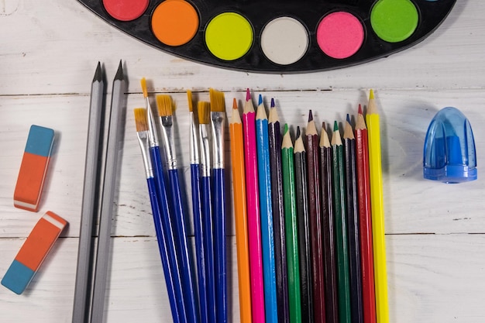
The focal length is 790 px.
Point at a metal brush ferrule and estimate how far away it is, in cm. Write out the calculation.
Location: (218, 139)
Opposite edges: (217, 111), (218, 168)
Size in pixels = √((218 − 217)² + (168 − 111)²) = 57 px
Real size ≈ 3.4 cm
Depth = focal length × real size / size in pixels = 790 × 3.4 / 57 = 47.1 cm
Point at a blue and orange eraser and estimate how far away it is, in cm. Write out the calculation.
Location: (33, 168)
Opposite edges: (24, 208), (42, 127)
Size in pixels = √((42 − 24)² + (208 − 127)²) = 83 px
Real size ≈ 5.1 cm
Depth = focal length × real size / size in pixels = 790 × 5.1 / 83 = 48.5 cm
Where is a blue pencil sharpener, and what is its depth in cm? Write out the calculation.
Location: (449, 148)
Opposite edges: (448, 107), (450, 183)
Size in pixels = √((450 − 448)² + (183 − 107)²) = 76 px
Real size ≈ 4.5 cm
Depth = focal length × real size / size in pixels = 790 × 4.5 / 76 = 46.8 cm
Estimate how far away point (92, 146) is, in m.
0.478
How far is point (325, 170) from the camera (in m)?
0.473
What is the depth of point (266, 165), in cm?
47.2
